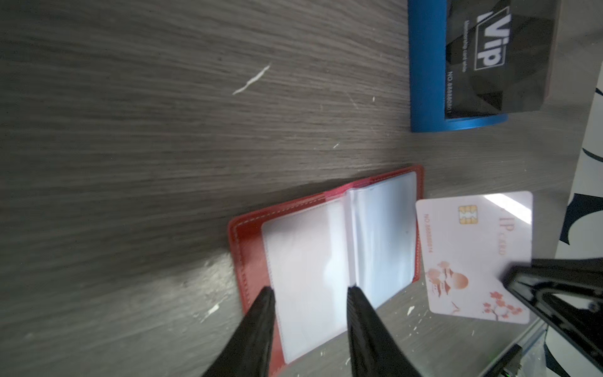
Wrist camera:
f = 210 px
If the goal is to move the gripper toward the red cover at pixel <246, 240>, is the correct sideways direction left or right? left
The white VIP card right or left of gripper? right
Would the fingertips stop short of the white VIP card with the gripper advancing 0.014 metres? yep
